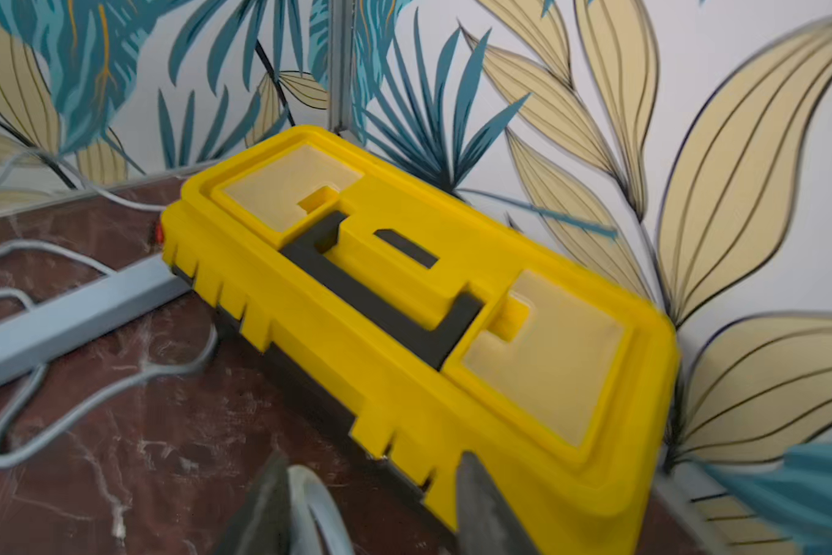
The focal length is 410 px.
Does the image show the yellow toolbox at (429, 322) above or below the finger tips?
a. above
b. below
a.

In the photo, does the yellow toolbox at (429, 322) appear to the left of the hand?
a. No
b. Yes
a.

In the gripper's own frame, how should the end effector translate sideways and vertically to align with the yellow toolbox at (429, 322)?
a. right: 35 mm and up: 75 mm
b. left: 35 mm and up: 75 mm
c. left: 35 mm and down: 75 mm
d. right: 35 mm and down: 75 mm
d.

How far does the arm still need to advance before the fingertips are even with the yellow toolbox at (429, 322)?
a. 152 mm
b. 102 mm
a.

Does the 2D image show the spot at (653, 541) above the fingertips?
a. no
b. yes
a.

